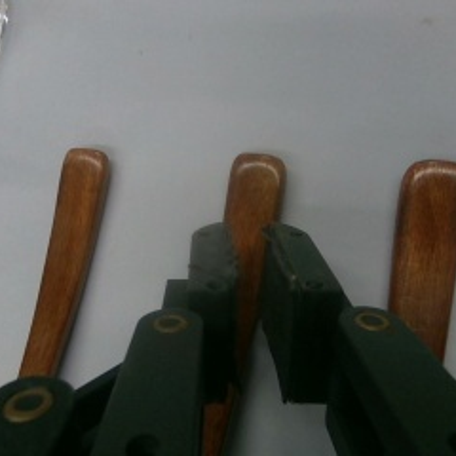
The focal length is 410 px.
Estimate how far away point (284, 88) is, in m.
0.13
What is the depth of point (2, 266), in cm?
14.3
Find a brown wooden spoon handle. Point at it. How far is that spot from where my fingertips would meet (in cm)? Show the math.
Where the fingertips would meet: at (241, 253), depth: about 11.2 cm
Brown wooden spoon handle: at (84, 171), depth: about 13.2 cm
Forward = object depth - fingertip depth = 13.2 - 11.2 = 2.0 cm
Right of the fingertips: about -4.9 cm
Down from the fingertips: about -2.5 cm
Straight-line distance = sqrt(forward^2 + right^2 + down^2) = sqrt(2.0^2 + (-4.9)^2 + (-2.5)^2) = 5.9 cm
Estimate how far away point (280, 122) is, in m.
0.12
